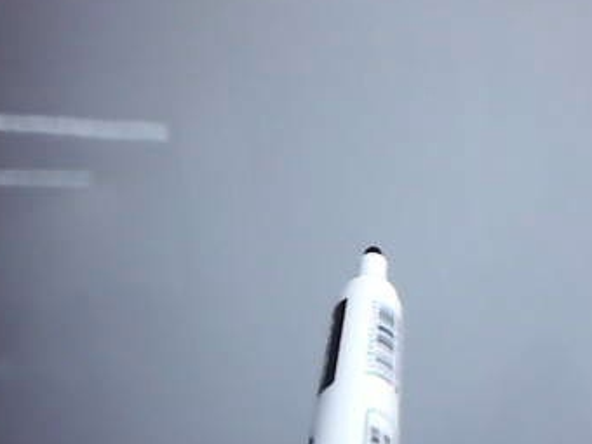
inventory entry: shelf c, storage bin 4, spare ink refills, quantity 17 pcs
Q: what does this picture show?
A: it shows a white marker with a black tip pointing upward against a plain grey background.
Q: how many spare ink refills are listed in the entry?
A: 17 pcs
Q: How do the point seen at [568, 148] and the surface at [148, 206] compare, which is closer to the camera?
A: point seen at [568, 148]
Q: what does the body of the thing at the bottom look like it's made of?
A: white plastic, it seems
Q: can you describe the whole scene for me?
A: a white marker with a dark tip pokes up from the bottom edge, with a barcode and a black patch on its body. behind it is a plain, smooth bluish-grey background. two pale streaks run in from the left side.
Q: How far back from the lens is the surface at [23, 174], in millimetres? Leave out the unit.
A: 715
